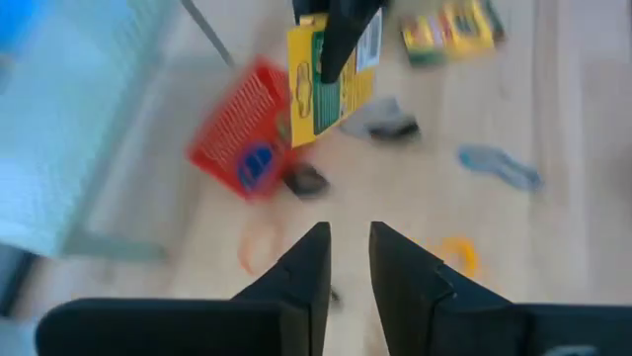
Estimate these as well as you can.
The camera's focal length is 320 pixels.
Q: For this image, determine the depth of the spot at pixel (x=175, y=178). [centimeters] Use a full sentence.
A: The distance between the lens and the spot at pixel (x=175, y=178) is 44.1 centimeters.
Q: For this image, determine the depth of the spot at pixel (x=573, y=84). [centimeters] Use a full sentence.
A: The distance between the lens and the spot at pixel (x=573, y=84) is 34.3 centimeters.
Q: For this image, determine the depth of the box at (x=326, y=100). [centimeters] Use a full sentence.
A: The distance between the lens and the box at (x=326, y=100) is 20.6 centimeters.
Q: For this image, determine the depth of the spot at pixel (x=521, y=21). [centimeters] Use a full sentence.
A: The distance between the lens and the spot at pixel (x=521, y=21) is 38.3 centimeters.
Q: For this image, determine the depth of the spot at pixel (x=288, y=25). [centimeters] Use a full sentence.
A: The distance between the lens and the spot at pixel (x=288, y=25) is 48.1 centimeters.
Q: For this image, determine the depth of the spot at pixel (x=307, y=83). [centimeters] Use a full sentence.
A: The distance between the lens and the spot at pixel (x=307, y=83) is 18.5 centimeters.
